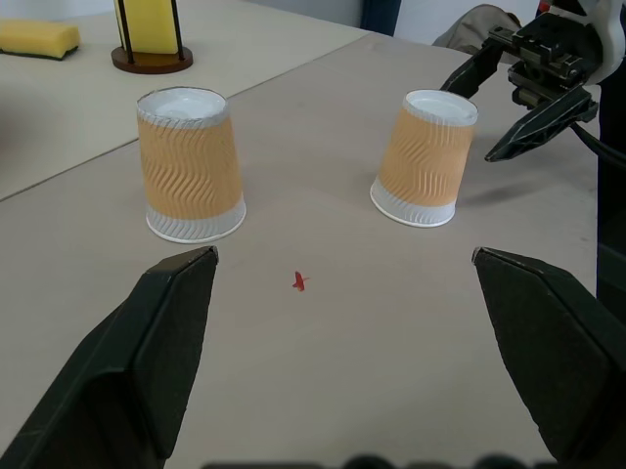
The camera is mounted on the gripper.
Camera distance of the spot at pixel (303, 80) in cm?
50.5 centimeters

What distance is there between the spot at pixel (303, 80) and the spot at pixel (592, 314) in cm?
49.3 centimeters

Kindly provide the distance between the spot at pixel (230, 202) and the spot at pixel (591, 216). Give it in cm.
29.7 centimeters

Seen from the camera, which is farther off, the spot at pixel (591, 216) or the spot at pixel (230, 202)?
The spot at pixel (591, 216)

